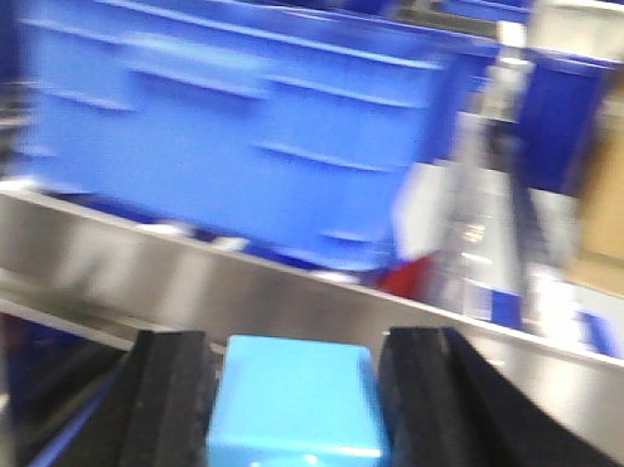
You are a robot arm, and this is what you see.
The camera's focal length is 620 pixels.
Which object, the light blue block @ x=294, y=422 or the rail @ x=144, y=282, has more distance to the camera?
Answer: The rail, by depth.
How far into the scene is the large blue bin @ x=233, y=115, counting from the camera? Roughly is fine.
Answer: Roughly 0.46 m from the viewpoint.
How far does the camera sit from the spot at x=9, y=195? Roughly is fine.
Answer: The camera is 0.43 m from the spot at x=9, y=195.
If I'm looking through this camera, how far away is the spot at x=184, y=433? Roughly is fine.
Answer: 0.09 m.
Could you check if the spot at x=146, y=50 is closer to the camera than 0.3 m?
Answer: No.
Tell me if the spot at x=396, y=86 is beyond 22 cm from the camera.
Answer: Yes.
